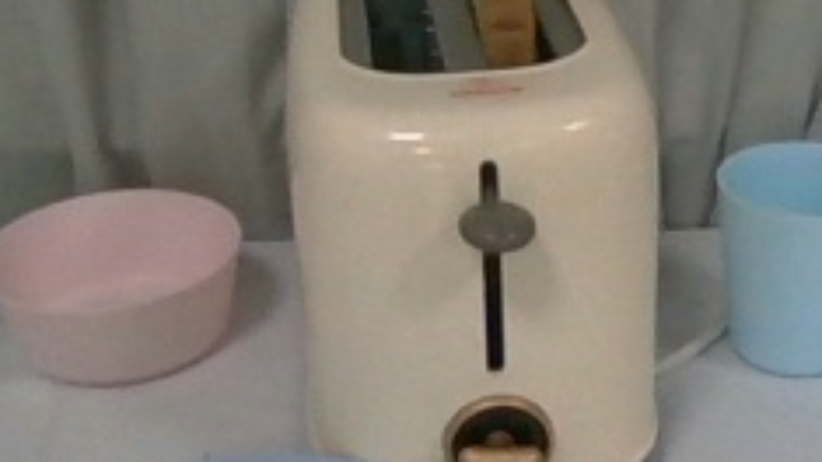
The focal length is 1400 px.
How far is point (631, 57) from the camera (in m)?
0.496
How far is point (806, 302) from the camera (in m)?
0.588
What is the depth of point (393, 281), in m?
0.473
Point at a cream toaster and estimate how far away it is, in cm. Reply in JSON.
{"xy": [477, 204], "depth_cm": 45.2}
